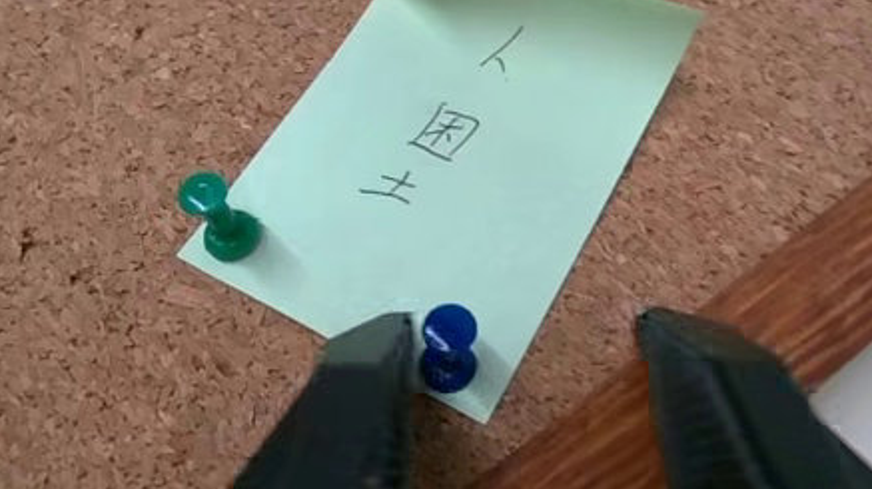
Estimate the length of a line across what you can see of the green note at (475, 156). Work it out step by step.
Physical size: about 5.1 cm
Endpoints: (322, 73), (594, 221)
Size in pixels = sqrt((594 - 322)^2 + (221 - 73)^2) = 310 px
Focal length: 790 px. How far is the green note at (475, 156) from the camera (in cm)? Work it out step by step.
Distance from the camera = focal length * physical size / size in pixels = 790 * 5.1 / 310 = 13.0 cm
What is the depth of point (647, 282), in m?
0.114
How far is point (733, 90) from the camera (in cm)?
13.0
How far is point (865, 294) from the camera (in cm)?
11.1
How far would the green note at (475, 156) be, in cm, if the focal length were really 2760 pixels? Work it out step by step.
Distance from the camera = focal length * physical size / size in pixels = 2760 * 5.1 / 310 = 45.4 cm
